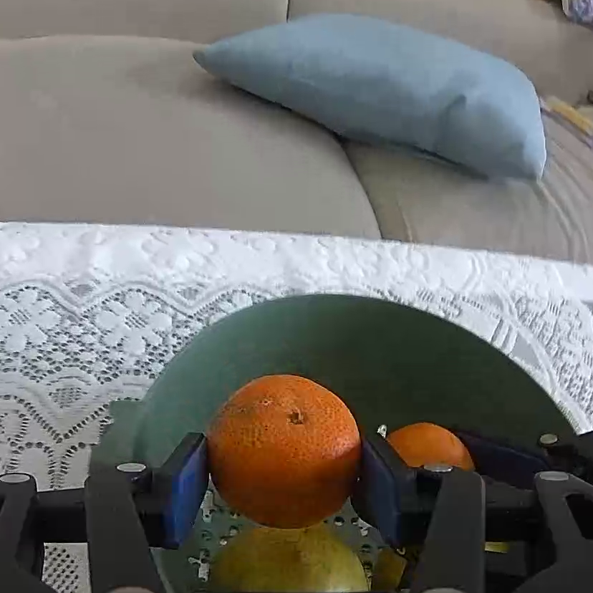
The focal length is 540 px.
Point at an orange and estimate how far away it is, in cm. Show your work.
Pixel: (284, 442)
Opposite edges: (217, 414), (351, 489)
Apparent size = sqrt((351 - 217)^2 + (489 - 414)^2) = 154 px
True size: about 4.2 cm
Depth = focal length * true size / apparent size = 540 * 4.2 / 154 = 14.7 cm
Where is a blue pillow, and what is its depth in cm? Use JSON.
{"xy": [376, 81], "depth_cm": 58.0}
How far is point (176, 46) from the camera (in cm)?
80.5
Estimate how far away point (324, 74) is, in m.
0.589
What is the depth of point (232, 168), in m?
0.523
